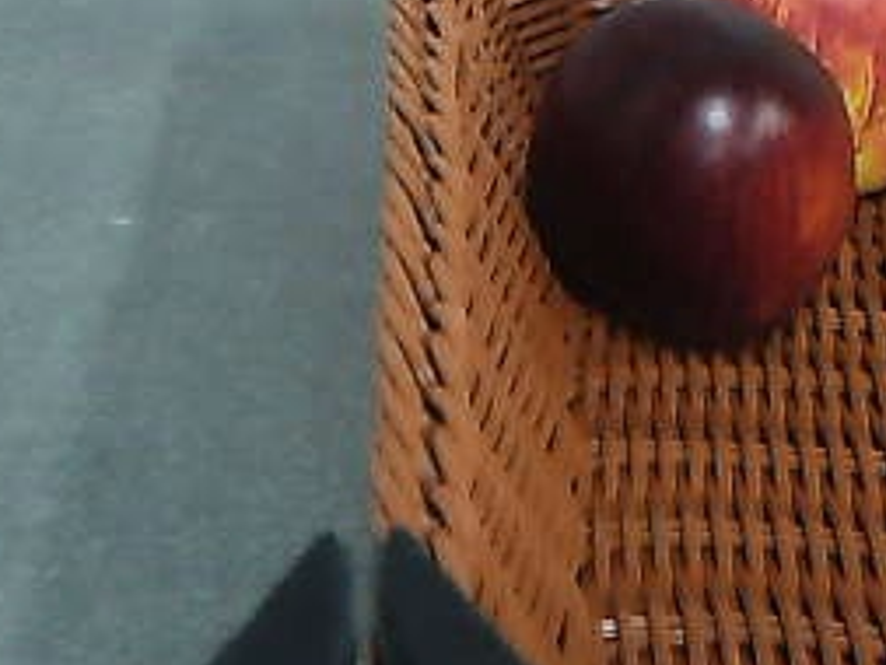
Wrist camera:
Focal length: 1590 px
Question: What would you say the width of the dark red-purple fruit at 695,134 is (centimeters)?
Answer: 6.2 cm

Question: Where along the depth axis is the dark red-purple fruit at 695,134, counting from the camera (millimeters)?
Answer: 292 mm

